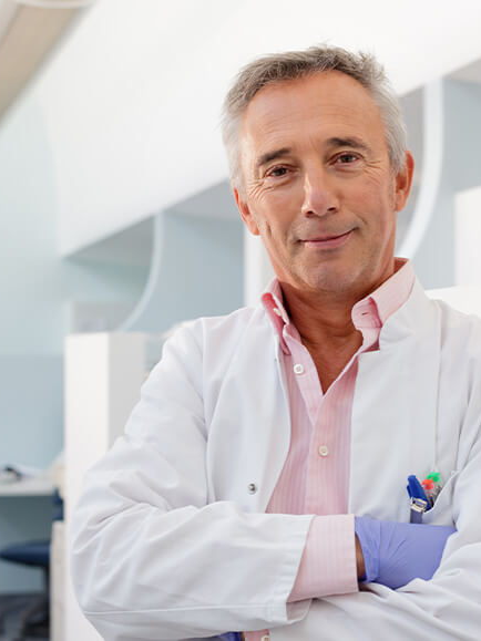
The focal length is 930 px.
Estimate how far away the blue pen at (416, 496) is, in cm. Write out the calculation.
Opposite edges: (415, 475), (419, 523)
Physical size across the line of sight ≈ 5.9 cm
Size in pixels = √((419 − 415)² + (523 − 475)²) = 48 px
Distance from the camera = focal length × physical size / size in pixels = 930 × 5.9 / 48 = 114.3 cm
